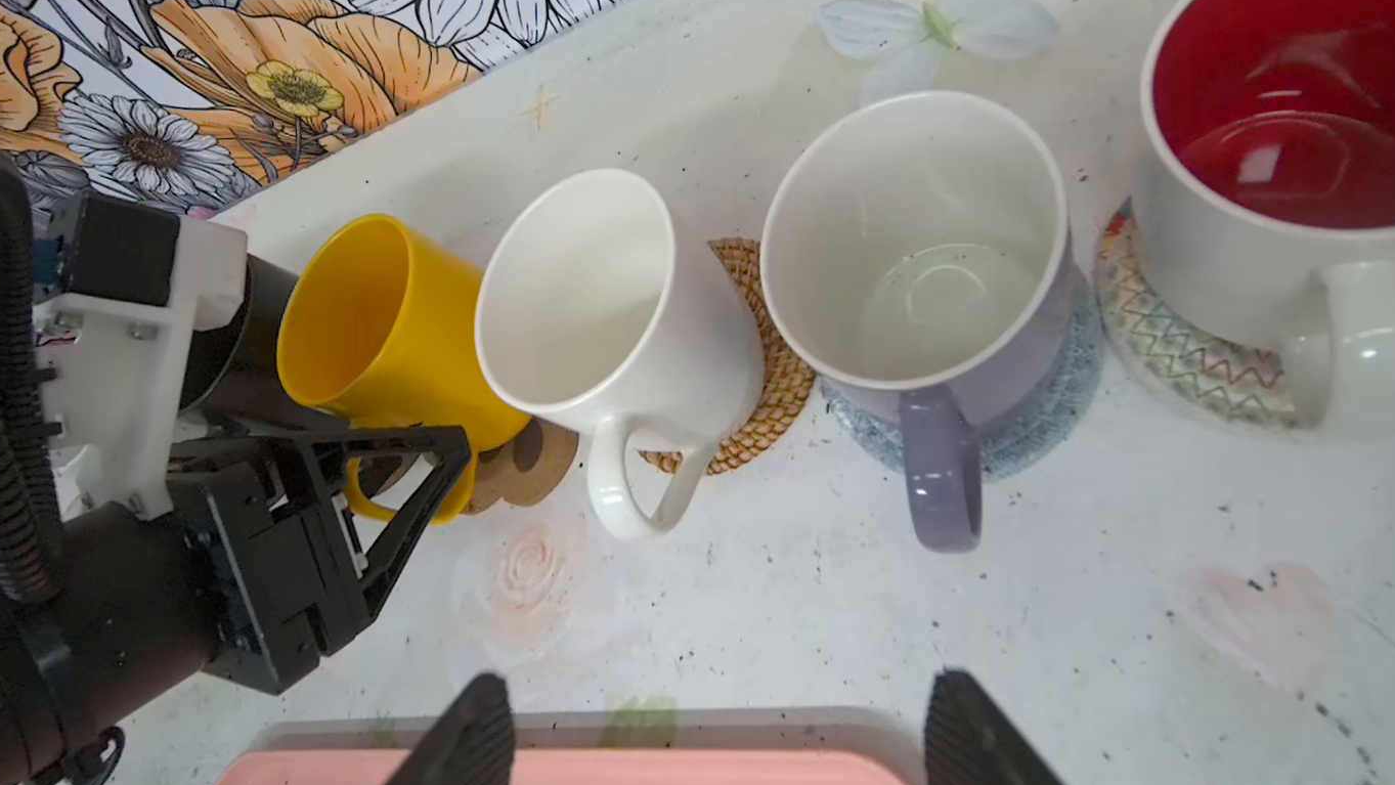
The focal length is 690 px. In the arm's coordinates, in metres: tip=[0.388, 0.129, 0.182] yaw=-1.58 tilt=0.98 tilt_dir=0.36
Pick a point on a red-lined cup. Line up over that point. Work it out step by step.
Red-lined cup: at (1349, 124)
Going straight down, the gripper lands at: (951, 671)
Offset right in the picture ≈ 0.142 m
Offset up in the picture ≈ 0.142 m
Picture right, in the arm's axes = (cos(yaw), sin(yaw)) = (cos(-1.58), sin(-1.58)) = (-0.009, -1.000)
Picture up, in the arm's axes = (-sin(yaw), cos(yaw)) = (1.000, -0.009)
Move = offset right × picture right + offset up × picture up = 0.142 × (-0.009, -1.000) + 0.142 × (1.000, -0.009) = (0.141, -0.143) m
Goal = tip + move = (0.388, 0.129) + (0.141, -0.143) = (0.529, -0.014) m
Length of the move = √(0.141² + (-0.143)²) = 0.201 m
Lined up before moving (within 0.02 m)? 0.201 ≥ 0.02, so no
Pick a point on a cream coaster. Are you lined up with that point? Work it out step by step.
Cream coaster: at (1180, 349)
Going straight down, the gripper lands at: (951, 671)
Offset right in the picture ≈ 0.087 m
Offset up in the picture ≈ 0.092 m
Picture right, in the arm's axes = (cos(yaw), sin(yaw)) = (cos(-1.58), sin(-1.58)) = (-0.009, -1.000)
Picture up, in the arm's axes = (-sin(yaw), cos(yaw)) = (1.000, -0.009)
Move = offset right × picture right + offset up × picture up = 0.087 × (-0.009, -1.000) + 0.092 × (1.000, -0.009) = (0.091, -0.088) m
Goal = tip + move = (0.388, 0.129) + (0.091, -0.088) = (0.479, 0.041) m
Length of the move = √(0.091² + (-0.088)²) = 0.127 m
Lined up (within 0.02 m)? 0.127 ≥ 0.02, so no
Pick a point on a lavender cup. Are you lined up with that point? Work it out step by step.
Lavender cup: at (924, 242)
Going straight down, the gripper lands at: (951, 671)
Offset right in the picture ≈ 0.013 m, after correcting for the viewing angle (in raw pixels, the point is left of the landing spot)
Offset up in the picture ≈ 0.144 m
Picture right, in the arm's axes = (cos(yaw), sin(yaw)) = (cos(-1.58), sin(-1.58)) = (-0.009, -1.000)
Picture up, in the arm's axes = (-sin(yaw), cos(yaw)) = (1.000, -0.009)
Move = offset right × picture right + offset up × picture up = 0.013 × (-0.009, -1.000) + 0.144 × (1.000, -0.009) = (0.144, -0.014) m
Goal = tip + move = (0.388, 0.129) + (0.144, -0.014) = (0.532, 0.115) m
Length of the move = √(0.144² + (-0.014)²) = 0.145 m
Lined up (within 0.02 m)? 0.145 ≥ 0.02, so no
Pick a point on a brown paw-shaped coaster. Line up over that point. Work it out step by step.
Brown paw-shaped coaster: at (535, 459)
Going straight down, the gripper lands at: (951, 671)
Offset right in the picture ≈ -0.188 m
Offset up in the picture ≈ 0.087 m
Picture right, in the arm's axes = (cos(yaw), sin(yaw)) = (cos(-1.58), sin(-1.58)) = (-0.009, -1.000)
Picture up, in the arm's axes = (-sin(yaw), cos(yaw)) = (1.000, -0.009)
Move = offset right × picture right + offset up × picture up = -0.188 × (-0.009, -1.000) + 0.087 × (1.000, -0.009) = (0.089, 0.187) m
Goal = tip + move = (0.388, 0.129) + (0.089, 0.187) = (0.477, 0.316) m
Length of the move = √(0.089² + 0.187²) = 0.207 m
Lined up before moving (within 0.02 m)? 0.207 ≥ 0.02, so no
